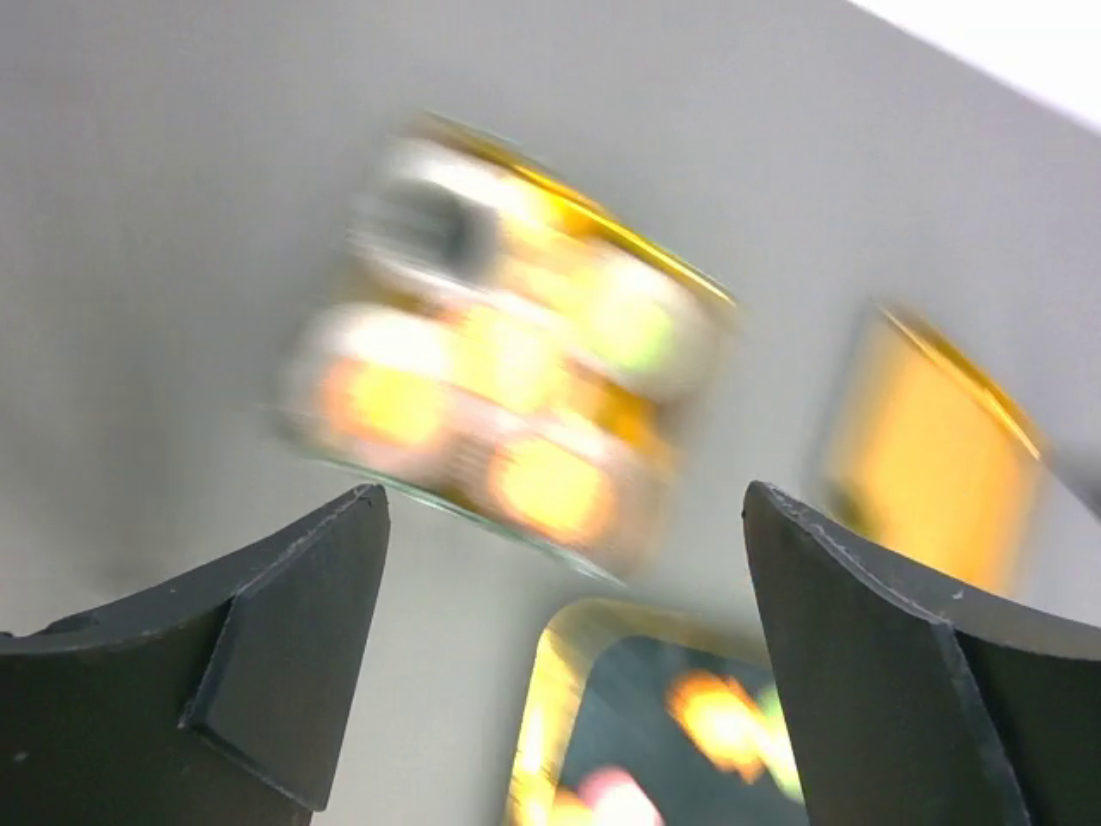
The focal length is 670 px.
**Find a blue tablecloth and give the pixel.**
I can't tell, because I don't see any blue tablecloth.

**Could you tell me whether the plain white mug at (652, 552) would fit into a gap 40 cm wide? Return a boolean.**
I can't tell, because I don't see any plain white mug.

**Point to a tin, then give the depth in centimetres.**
(499, 413), 34.0 cm

